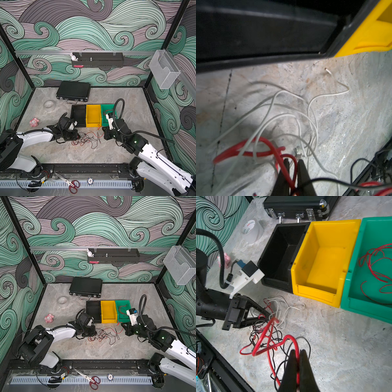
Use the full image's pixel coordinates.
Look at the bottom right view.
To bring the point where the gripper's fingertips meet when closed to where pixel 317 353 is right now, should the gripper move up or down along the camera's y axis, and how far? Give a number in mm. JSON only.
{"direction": "down", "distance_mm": 76}

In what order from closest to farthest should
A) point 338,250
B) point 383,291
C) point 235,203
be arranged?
1. point 383,291
2. point 338,250
3. point 235,203

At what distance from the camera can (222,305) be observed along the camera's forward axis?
235mm

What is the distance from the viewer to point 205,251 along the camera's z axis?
23.83 inches

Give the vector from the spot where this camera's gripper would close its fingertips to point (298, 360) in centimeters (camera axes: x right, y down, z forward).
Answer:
(0.1, 0.0, -0.8)

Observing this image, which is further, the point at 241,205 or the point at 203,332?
the point at 241,205

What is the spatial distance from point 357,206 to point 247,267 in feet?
1.245

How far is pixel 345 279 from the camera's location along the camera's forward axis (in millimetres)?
199

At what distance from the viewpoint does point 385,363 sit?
7.74 inches

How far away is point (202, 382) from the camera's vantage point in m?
0.348

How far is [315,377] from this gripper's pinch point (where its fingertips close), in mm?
187

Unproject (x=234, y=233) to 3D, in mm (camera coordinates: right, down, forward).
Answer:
(-332, -319, 621)

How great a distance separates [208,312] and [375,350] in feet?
1.103

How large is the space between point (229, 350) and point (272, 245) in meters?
0.334

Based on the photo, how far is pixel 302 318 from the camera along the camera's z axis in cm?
29.0

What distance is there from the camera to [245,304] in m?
0.239

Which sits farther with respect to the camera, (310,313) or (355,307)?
(310,313)

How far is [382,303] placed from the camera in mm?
222

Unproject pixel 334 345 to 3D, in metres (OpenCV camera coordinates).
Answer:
(0.089, 0.105, 0.239)

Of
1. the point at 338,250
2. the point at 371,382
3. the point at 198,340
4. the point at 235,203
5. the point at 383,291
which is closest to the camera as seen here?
the point at 371,382

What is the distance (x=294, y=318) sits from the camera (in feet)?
0.982

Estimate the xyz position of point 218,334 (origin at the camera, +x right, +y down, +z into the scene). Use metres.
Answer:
(-0.266, 0.134, 0.400)

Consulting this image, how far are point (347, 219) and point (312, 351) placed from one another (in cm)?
37.7

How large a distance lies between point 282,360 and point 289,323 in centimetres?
8.5

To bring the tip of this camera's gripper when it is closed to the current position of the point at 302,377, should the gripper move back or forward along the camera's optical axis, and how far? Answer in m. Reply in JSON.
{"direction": "back", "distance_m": 0.029}

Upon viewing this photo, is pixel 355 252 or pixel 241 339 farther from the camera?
pixel 241 339

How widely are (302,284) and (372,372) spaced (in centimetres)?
22.5
